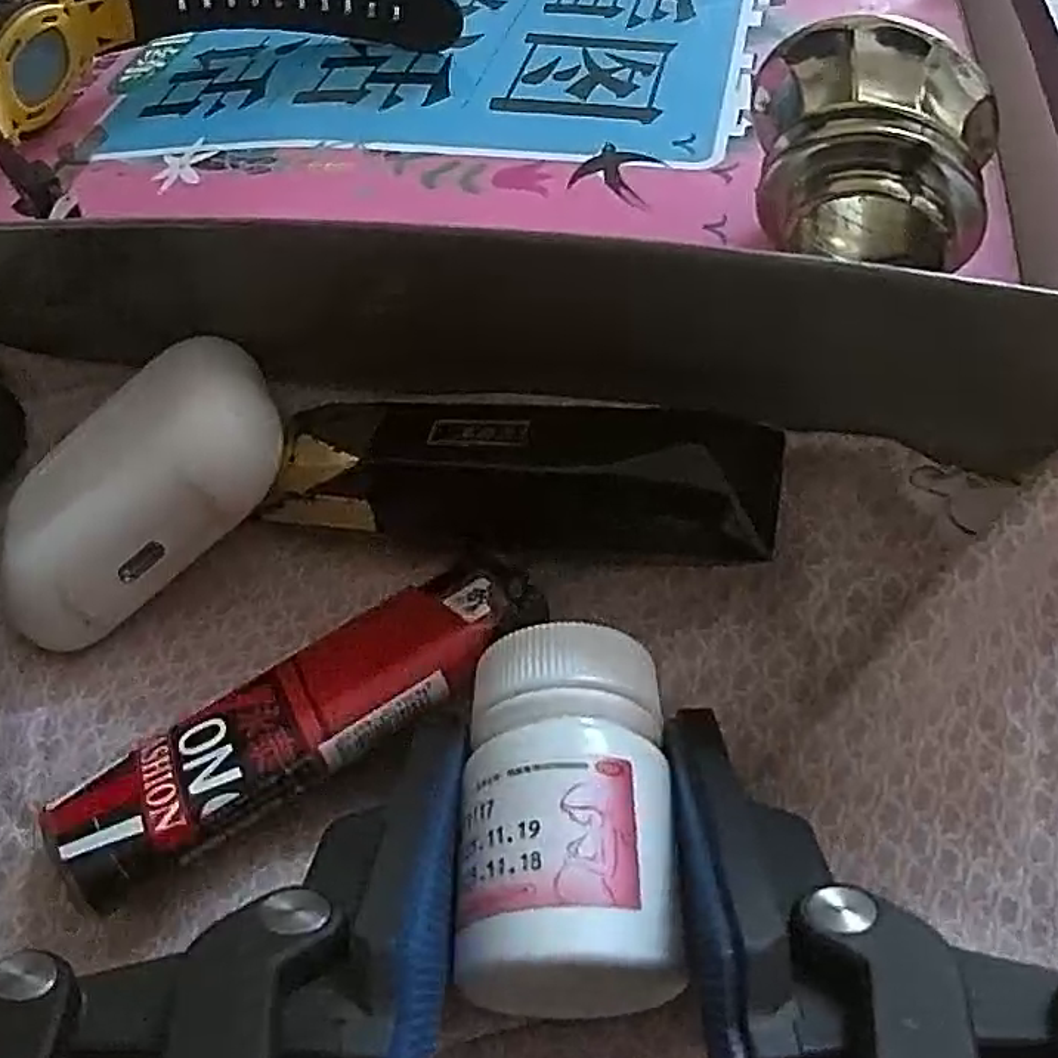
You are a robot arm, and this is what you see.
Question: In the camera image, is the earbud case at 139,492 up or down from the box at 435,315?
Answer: Down

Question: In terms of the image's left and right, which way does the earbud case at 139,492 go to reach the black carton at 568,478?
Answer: Right

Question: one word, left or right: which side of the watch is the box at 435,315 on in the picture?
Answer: Right

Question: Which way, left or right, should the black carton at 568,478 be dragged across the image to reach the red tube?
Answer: Left

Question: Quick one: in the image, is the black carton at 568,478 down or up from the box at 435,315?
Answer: Down

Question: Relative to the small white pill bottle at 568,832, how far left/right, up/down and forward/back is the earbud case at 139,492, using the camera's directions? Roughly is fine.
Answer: 65 mm left; 37 mm up; 33 mm forward

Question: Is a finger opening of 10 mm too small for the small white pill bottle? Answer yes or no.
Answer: Yes

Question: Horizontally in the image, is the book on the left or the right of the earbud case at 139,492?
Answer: Right

